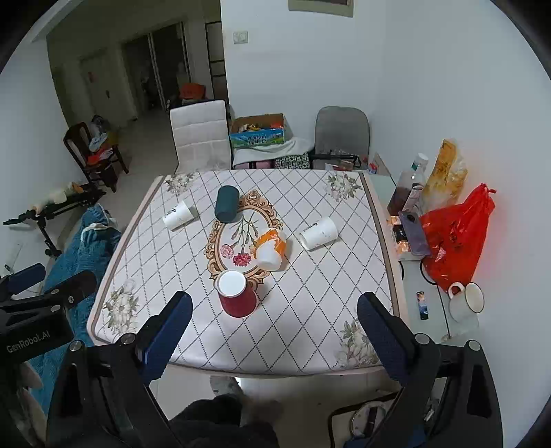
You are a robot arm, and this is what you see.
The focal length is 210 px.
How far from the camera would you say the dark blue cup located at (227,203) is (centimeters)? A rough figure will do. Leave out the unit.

63

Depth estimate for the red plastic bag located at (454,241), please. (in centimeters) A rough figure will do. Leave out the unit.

43

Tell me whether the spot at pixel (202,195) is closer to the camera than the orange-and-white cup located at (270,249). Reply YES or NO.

NO

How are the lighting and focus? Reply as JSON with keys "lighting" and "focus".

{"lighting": "bright", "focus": "mostly sharp"}

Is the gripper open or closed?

Open

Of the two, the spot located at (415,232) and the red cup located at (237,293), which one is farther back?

spot located at (415,232)

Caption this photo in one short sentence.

A black gripper is held over a patterned table with several cups on it.

